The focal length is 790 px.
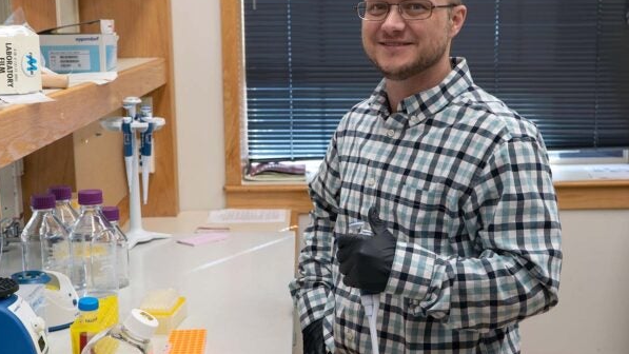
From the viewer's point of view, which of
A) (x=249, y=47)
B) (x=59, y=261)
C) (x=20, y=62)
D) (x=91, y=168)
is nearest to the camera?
(x=20, y=62)

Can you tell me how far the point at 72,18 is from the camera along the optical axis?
9.38 ft

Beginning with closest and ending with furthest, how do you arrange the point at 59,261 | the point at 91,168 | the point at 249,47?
the point at 59,261 < the point at 91,168 < the point at 249,47

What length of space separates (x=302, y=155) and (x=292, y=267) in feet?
3.30

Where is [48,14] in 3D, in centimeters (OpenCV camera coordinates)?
(-84, -52, 255)

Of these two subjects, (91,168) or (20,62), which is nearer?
(20,62)

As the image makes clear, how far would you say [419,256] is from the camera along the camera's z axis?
1446 mm

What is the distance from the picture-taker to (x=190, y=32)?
9.94ft

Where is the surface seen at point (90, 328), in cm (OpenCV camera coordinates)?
(-41, 28, 149)

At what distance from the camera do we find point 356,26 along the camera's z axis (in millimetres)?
3154

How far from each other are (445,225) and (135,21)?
178cm

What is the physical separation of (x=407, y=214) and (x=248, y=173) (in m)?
1.76

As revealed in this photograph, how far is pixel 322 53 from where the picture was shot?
3177 millimetres

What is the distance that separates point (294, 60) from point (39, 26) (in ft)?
3.42

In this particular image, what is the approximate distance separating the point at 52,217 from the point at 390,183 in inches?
34.9

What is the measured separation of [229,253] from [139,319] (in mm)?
1083

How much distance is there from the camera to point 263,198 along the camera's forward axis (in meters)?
3.10

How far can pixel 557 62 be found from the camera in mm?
3180

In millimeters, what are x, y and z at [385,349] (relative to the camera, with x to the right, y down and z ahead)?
(141, 343, 1587)

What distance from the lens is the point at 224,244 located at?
258 centimetres

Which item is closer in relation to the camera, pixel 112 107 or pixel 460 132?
pixel 460 132

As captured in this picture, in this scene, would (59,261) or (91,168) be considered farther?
(91,168)

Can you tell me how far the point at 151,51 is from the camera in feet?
9.64
